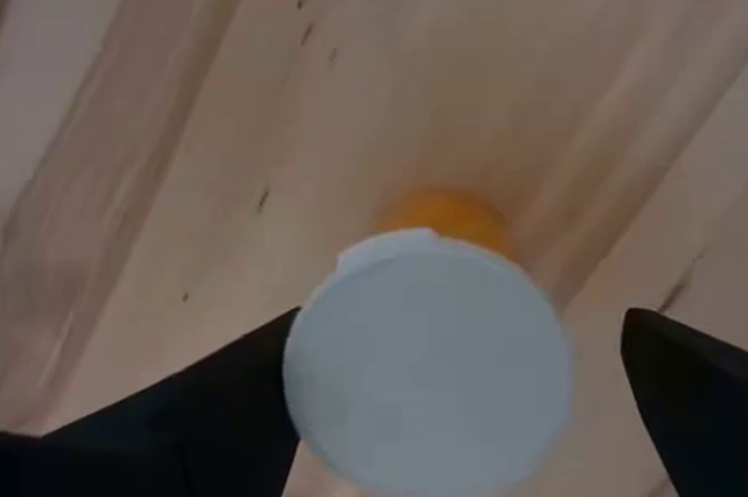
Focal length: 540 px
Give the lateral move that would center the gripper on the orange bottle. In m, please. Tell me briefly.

For the orange bottle: 0.010 metres to the left.

